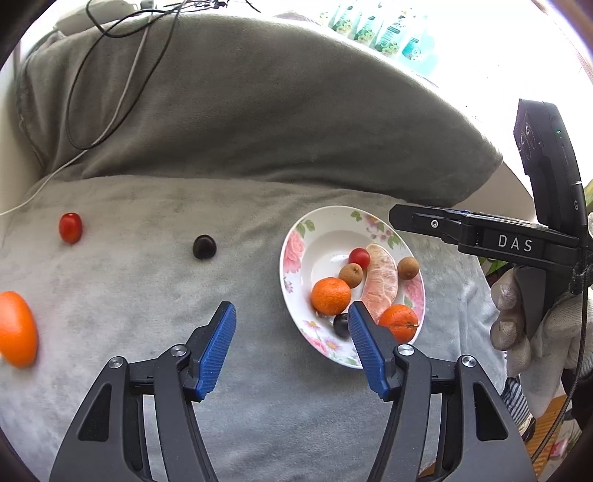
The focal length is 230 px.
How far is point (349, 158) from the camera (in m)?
0.296
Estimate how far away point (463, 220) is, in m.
0.090
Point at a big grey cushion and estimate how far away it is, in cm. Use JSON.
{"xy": [259, 112], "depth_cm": 21.9}
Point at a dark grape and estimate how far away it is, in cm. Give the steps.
Pixel: (205, 246)
Opposite edges: (204, 234), (204, 260)
Apparent size = 260 - 234 = 26 px
Real size: about 2.5 cm
Distance from the camera = focal length * real size / apparent size = 230 * 2.5 / 26 = 22.1 cm
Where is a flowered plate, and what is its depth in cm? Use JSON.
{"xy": [296, 236], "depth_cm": 22.3}
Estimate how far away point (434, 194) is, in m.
0.376
